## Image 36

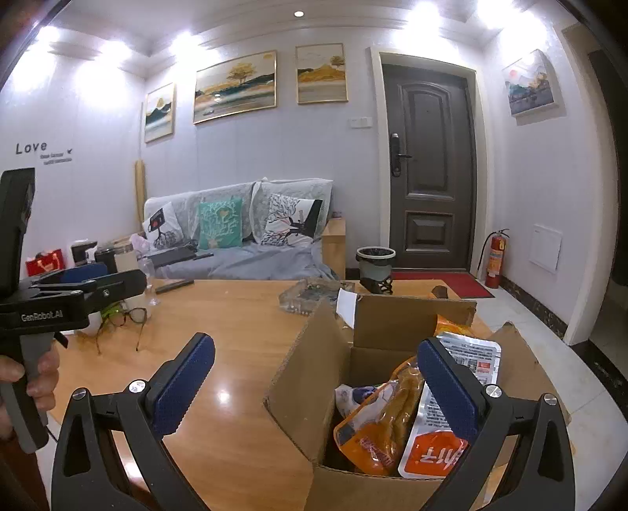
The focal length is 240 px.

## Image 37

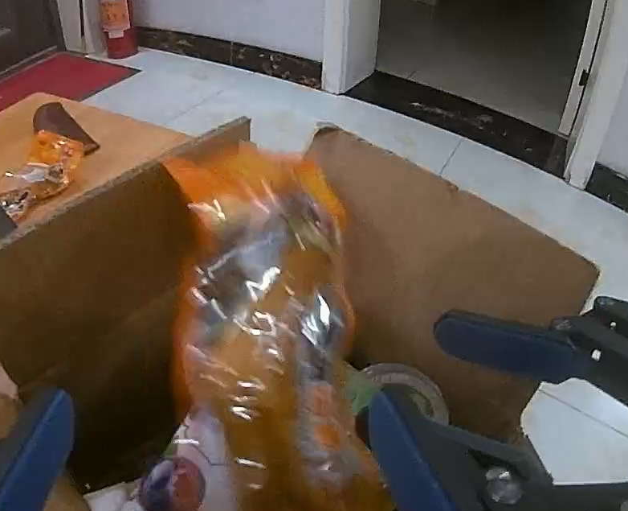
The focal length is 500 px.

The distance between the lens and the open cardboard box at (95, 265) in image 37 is 16.6 cm.
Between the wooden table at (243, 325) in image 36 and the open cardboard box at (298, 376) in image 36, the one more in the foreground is the open cardboard box.
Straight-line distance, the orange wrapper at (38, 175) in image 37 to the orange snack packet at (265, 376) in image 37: 38.7 cm.
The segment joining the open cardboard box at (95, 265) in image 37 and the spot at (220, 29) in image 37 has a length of 181.0 cm.
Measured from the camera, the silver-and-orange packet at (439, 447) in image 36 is 12.2 cm away.
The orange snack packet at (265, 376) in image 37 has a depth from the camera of 15.1 cm.
